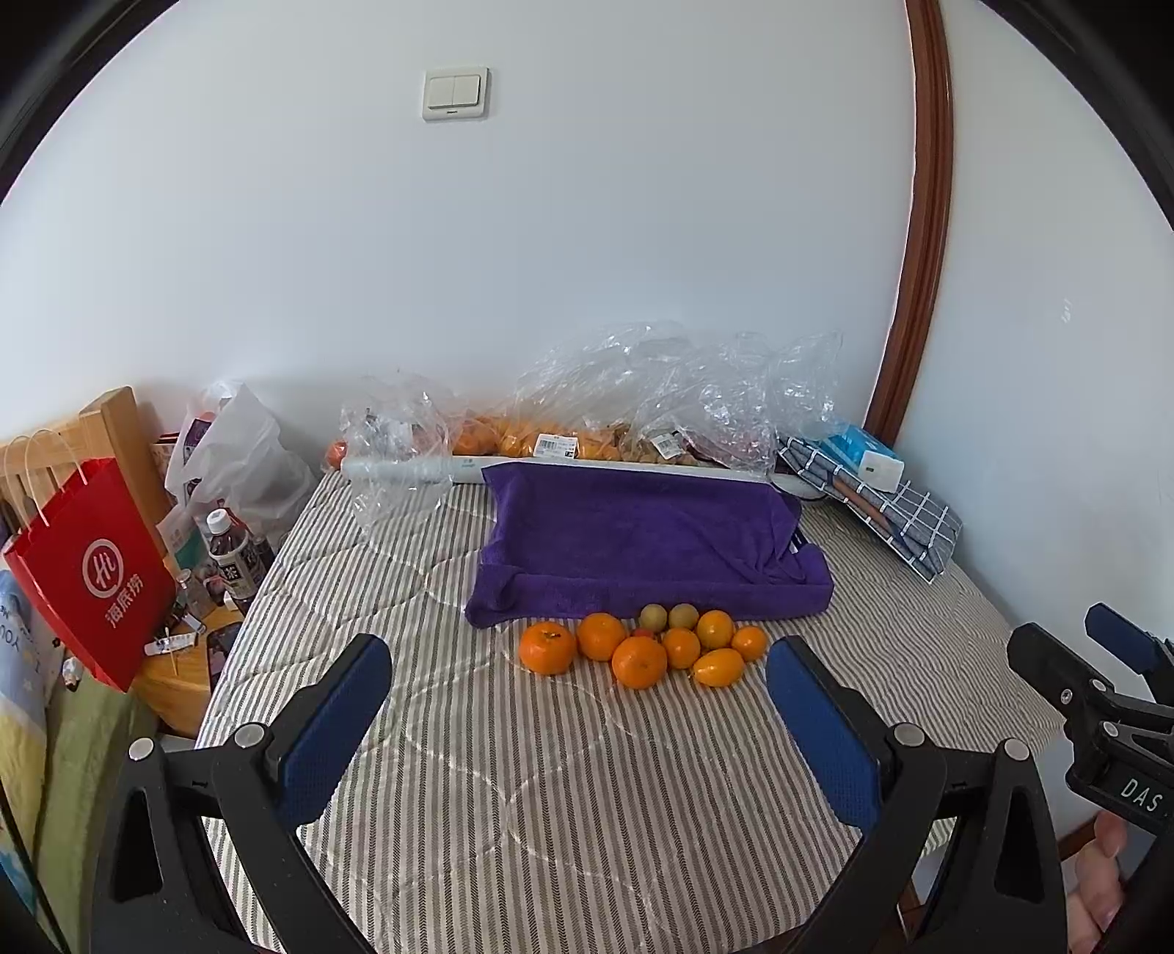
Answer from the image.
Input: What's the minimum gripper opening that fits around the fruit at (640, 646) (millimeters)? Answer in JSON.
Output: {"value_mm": 43}
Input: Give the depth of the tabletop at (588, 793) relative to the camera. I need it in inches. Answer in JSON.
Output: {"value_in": 9.9}
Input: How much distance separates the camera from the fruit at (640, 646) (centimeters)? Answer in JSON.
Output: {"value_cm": 32.5}
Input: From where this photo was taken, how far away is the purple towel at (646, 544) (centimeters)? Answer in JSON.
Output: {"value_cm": 48.3}
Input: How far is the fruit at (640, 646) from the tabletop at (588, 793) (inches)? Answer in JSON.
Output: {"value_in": 4.6}
